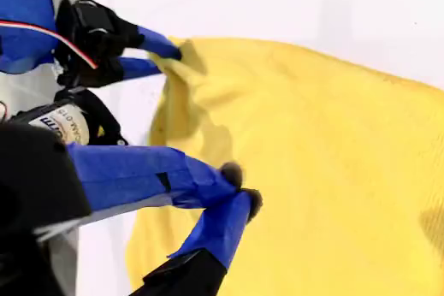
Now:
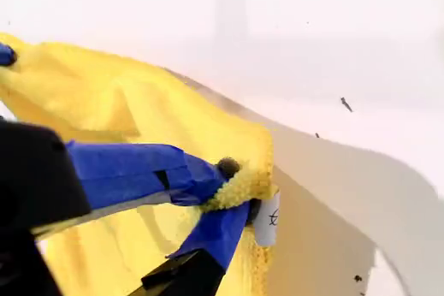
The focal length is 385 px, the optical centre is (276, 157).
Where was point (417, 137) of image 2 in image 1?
out of view
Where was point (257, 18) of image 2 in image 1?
[360, 17]
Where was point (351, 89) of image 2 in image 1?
out of view
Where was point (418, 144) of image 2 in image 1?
out of view
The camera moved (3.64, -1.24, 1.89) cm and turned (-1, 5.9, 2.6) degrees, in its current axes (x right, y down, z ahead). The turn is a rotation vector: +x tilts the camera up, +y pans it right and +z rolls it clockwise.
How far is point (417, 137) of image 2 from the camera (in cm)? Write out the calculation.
Match in image 1: out of view, so can't triangulate
Depth ≈ 18.1 cm
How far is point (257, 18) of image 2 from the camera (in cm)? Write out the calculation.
Match in image 1: (360, 17)
Lens distortion: small
Without the rotation = (360, 17) rotated by (1, -5.9, -2.6) degrees = (313, 9)
Shift in x = 313 − 257 = 56 px
Pixels from centre = 313 − 276 = 37 px
Depth = (focal length × move right − pixels from centre × move ahead) ÷ shift = (385 × 3.64 − 37 × 1.89) ÷ 56 = (1401.4 − 69.93) ÷ 56 = 1331.47 ÷ 56 = 23.8 cm
